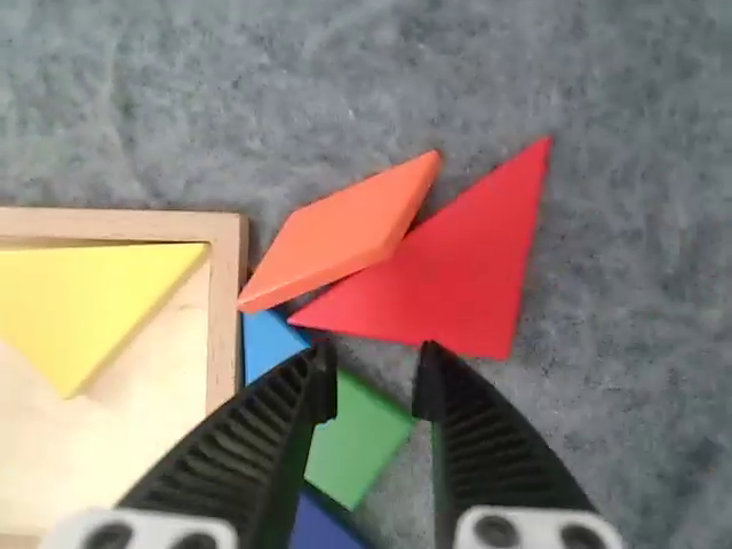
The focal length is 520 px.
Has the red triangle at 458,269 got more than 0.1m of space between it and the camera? Yes.
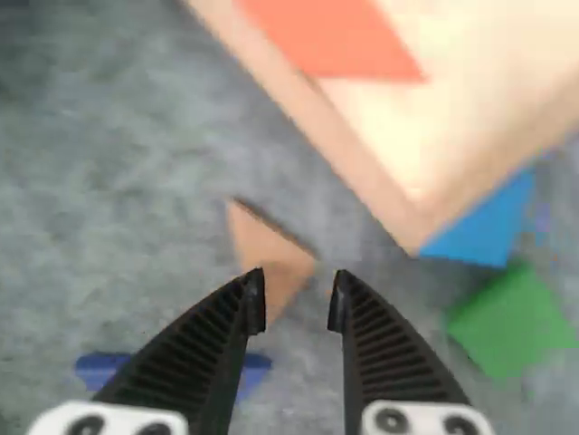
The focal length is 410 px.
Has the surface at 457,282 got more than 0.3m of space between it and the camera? No.
